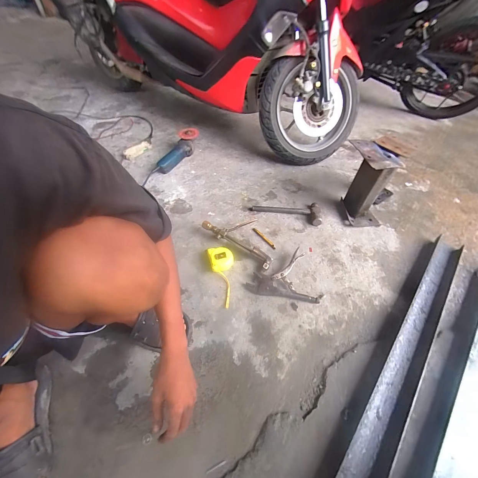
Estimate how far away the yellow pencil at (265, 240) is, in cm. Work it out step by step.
Edge pixels: (252, 228), (275, 248)
Actual size parallel to the image plane ~ 11.2 cm
Size in pixels = sqrt((275 - 252)**2 + (248 - 228)**2) = 30 px
Focal length ~ 230 px
Distance from the camera = focal length * actual size / size in pixels = 230 * 11.2 / 30 = 85.9 cm
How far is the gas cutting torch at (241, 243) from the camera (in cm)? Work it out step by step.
Edge pixels: (205, 221), (269, 265)
Actual size parallel to the image plane ~ 27.4 cm
Size in pixels = sqrt((269 - 205)**2 + (265 - 221)**2) = 78 px
Distance from the camera = focal length * actual size / size in pixels = 230 * 27.4 / 78 = 80.8 cm
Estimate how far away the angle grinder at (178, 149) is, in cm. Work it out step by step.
Edge pixels: (196, 128), (162, 174)
Actual size parallel to the image plane ~ 26.3 cm
Size in pixels = sqrt((196 - 162)**2 + (174 - 128)**2) = 57 px
Distance from the camera = focal length * actual size / size in pixels = 230 * 26.3 / 57 = 106.1 cm
